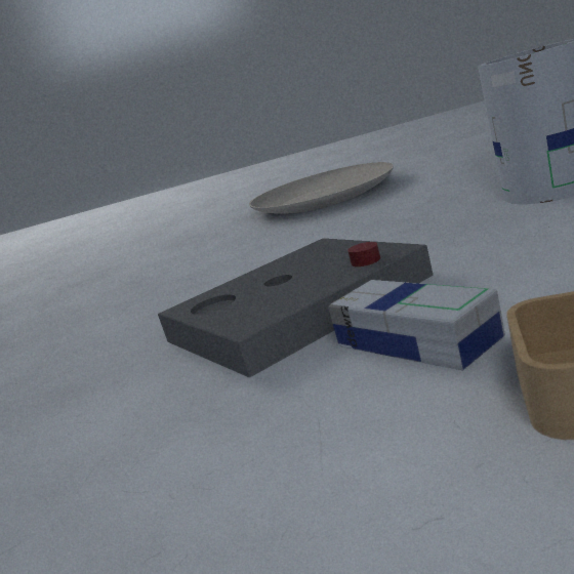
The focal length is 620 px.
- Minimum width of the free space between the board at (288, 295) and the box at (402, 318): 1.4 cm
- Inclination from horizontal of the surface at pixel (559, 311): 90°
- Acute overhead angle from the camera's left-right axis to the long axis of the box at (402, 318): 49°
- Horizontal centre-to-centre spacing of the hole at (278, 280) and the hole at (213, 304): 3.7 cm
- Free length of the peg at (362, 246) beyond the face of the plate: 0.8 cm
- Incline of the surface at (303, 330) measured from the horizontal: 90°
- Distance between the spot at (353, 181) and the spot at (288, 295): 36.8 cm
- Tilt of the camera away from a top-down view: 73°
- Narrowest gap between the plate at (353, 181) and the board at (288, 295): 15.5 cm
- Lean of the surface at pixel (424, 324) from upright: 1°
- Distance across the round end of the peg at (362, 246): 1.6 cm
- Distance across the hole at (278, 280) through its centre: 1.6 cm
